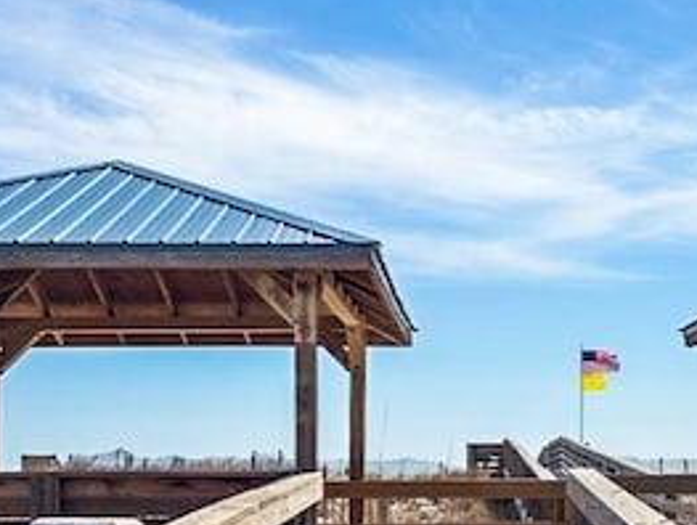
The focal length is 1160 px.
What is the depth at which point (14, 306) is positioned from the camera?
13.4 metres

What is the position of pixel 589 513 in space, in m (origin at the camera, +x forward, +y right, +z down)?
(6.90, 1.46, 1.53)

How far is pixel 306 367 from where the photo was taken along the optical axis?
9226 millimetres

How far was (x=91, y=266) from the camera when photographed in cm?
899

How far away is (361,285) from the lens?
1047cm

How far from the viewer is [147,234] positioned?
9115 millimetres

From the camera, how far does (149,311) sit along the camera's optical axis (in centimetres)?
1294

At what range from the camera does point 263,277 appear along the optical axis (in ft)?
29.8

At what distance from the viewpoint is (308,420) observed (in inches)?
362

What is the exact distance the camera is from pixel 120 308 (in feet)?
42.7
